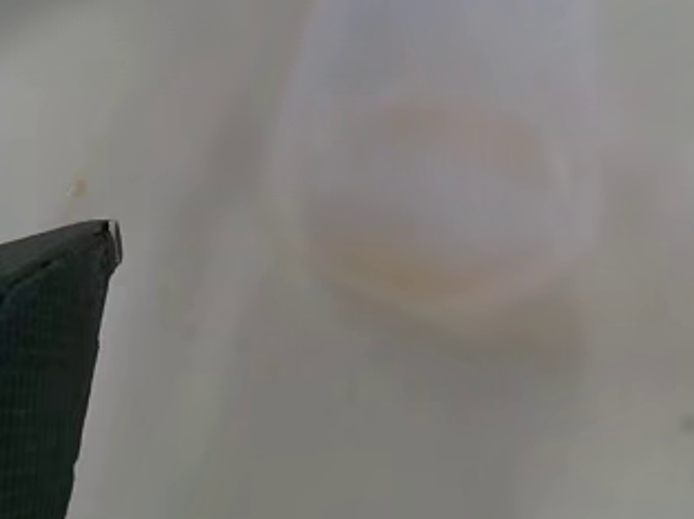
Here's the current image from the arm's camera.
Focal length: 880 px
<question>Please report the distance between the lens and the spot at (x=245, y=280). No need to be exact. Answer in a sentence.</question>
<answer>The spot at (x=245, y=280) appears at a camera distance of 9 inches.</answer>
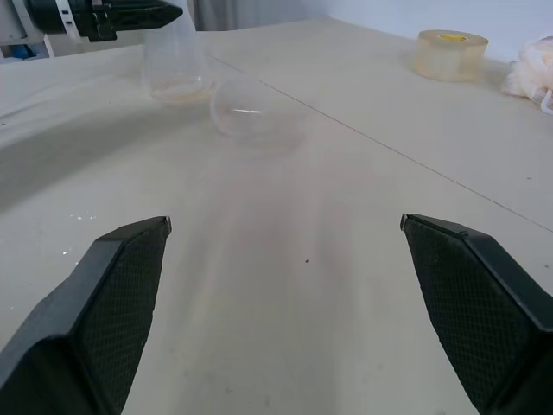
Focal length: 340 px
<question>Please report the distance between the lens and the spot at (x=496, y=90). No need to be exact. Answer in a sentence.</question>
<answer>The spot at (x=496, y=90) appears at a camera distance of 19 inches.</answer>
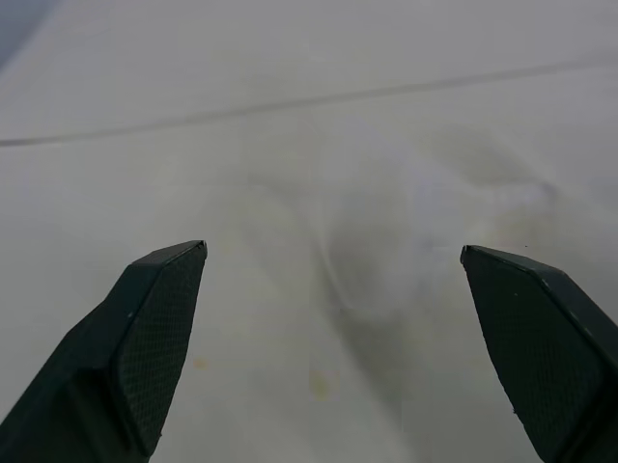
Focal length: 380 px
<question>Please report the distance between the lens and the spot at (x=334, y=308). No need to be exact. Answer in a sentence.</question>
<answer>The spot at (x=334, y=308) appears at a camera distance of 5 inches.</answer>
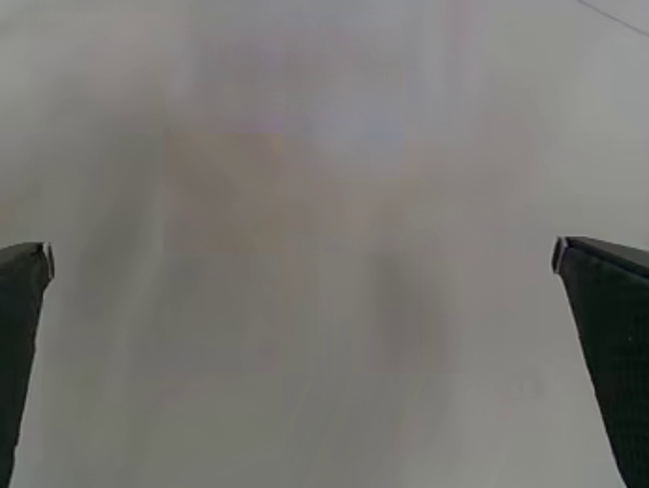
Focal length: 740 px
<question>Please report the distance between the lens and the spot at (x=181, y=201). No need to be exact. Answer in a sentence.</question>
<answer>The spot at (x=181, y=201) appears at a camera distance of 9 inches.</answer>
